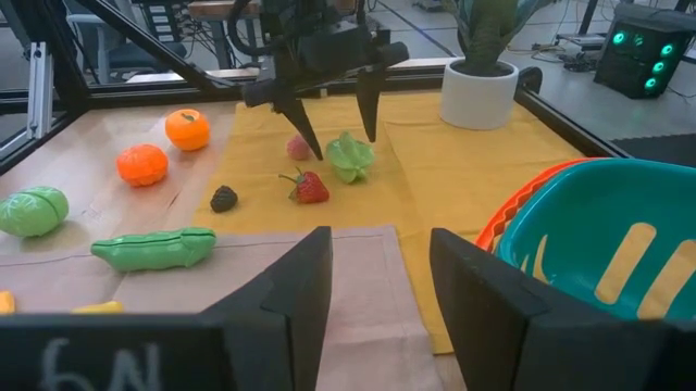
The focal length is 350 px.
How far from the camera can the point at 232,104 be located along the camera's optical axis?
0.592 meters

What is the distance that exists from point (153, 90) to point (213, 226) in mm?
399

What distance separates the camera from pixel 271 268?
79mm

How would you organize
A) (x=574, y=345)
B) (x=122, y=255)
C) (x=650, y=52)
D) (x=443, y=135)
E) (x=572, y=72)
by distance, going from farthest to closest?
(x=572, y=72) > (x=650, y=52) > (x=443, y=135) > (x=122, y=255) > (x=574, y=345)

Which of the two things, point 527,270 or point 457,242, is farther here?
point 527,270

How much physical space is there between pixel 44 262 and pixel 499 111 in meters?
0.531

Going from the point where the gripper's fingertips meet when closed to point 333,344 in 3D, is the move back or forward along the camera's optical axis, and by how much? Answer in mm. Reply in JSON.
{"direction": "forward", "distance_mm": 127}

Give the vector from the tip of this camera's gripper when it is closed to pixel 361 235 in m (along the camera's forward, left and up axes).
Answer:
(0.214, -0.004, -0.018)

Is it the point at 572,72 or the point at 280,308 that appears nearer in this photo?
the point at 280,308

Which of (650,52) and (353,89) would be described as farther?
(650,52)

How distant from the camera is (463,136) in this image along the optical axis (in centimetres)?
47.6

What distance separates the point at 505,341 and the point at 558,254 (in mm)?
237

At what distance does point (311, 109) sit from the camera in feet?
1.869

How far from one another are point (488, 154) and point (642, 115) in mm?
2781

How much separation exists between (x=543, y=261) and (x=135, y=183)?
405 mm

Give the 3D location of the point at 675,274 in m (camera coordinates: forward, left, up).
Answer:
(0.237, -0.223, -0.053)

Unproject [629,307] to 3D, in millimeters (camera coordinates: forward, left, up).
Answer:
(250, -202, -81)

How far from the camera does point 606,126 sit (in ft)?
7.628

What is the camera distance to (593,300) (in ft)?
0.848

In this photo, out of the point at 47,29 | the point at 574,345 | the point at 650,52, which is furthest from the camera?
the point at 650,52

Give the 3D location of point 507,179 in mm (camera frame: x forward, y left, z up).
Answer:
(391, -178, 17)

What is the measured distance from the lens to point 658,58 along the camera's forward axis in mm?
2523

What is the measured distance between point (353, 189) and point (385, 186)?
0.035m

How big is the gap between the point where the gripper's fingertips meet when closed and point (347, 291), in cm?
17.2

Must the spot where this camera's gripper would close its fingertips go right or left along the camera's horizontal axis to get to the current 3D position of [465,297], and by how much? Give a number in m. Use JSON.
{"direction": "right", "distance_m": 0.017}

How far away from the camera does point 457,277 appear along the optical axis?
0.279 feet

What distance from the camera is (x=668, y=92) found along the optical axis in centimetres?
275.1
